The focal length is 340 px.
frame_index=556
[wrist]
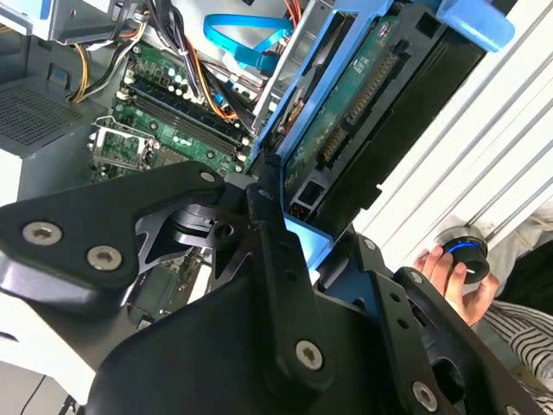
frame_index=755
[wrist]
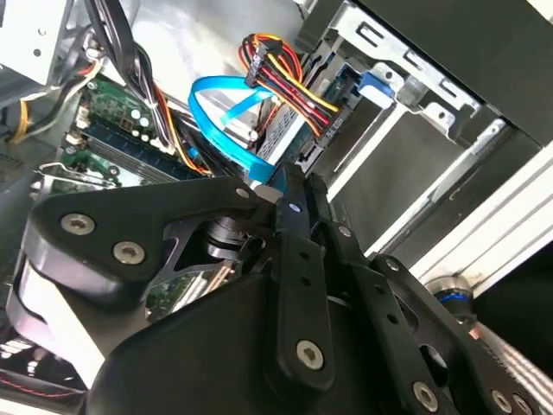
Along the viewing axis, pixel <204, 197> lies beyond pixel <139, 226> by 0.8 inches.
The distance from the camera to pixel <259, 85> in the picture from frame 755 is 6.9 inches.
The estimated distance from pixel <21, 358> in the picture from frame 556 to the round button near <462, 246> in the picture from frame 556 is 19.3 inches.
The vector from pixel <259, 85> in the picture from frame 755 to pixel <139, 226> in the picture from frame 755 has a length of 4.7 inches.
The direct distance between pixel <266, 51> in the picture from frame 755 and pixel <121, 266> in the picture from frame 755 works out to 5.2 inches.
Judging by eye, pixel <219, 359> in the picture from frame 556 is 2.5 inches from the camera.
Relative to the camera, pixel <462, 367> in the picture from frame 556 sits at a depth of 3.6 inches.
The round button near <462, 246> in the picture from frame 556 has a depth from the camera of 17.9 inches.
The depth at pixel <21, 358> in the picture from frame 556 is 2.8 inches.
